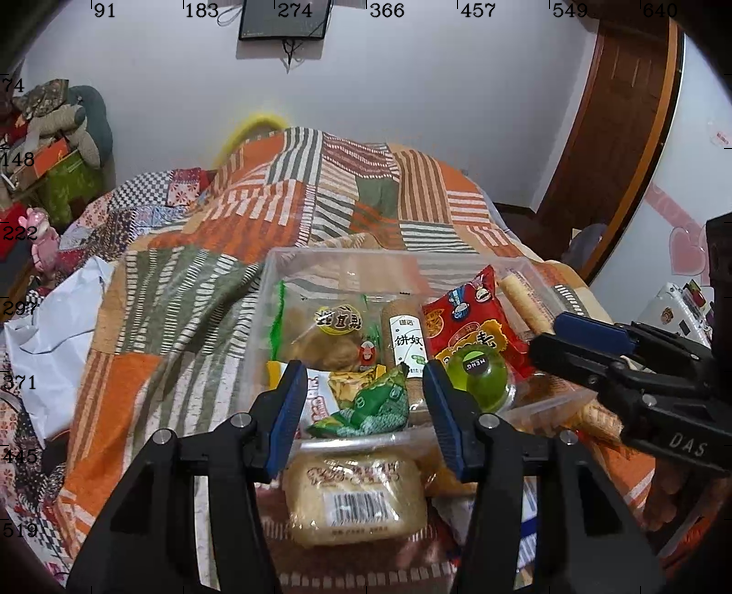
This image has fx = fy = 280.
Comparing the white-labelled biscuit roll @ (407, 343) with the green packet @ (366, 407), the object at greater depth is the white-labelled biscuit roll.
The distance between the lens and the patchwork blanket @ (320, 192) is 18.7 inches.
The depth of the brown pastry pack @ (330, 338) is 7.6 inches.
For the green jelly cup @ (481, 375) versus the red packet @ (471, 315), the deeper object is the red packet.
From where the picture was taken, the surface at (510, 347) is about 7.2 inches away.
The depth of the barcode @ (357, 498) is 4.8 inches.
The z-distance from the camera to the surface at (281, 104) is 43.4 inches.
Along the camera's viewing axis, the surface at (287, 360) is 7.0 inches out.
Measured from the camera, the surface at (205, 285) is 8.8 inches away.
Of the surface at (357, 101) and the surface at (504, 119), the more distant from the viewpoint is the surface at (504, 119).
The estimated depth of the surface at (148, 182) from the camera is 24.7 inches.
